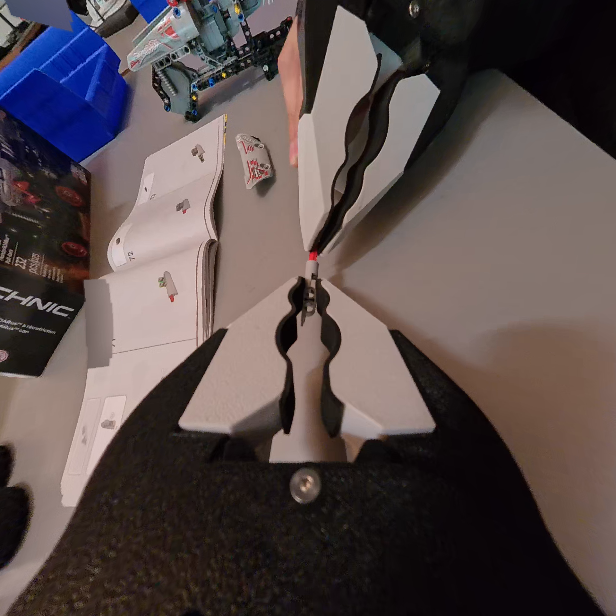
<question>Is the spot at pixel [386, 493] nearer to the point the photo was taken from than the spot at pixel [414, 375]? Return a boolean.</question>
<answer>True</answer>
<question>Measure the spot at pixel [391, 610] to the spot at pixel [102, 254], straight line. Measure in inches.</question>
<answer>15.1 in</answer>
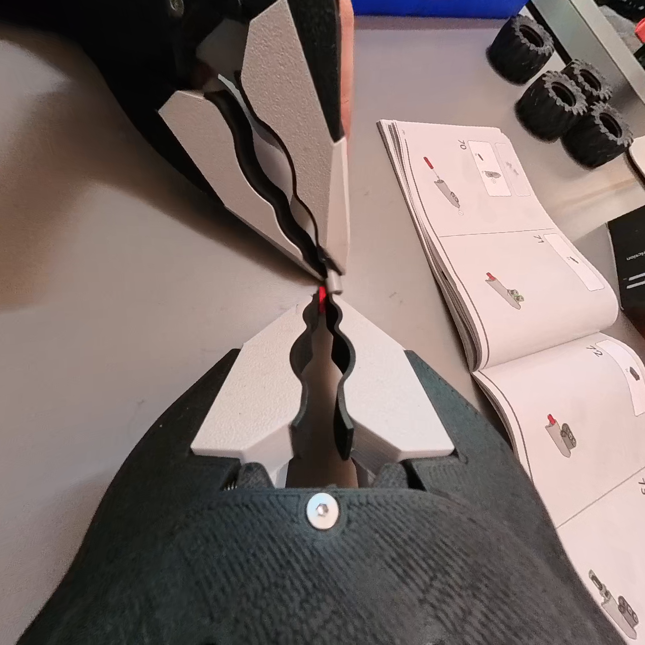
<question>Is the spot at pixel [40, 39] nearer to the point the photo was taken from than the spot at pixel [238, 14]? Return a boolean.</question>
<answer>False</answer>
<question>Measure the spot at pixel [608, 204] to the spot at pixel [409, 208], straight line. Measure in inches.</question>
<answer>9.0 in</answer>
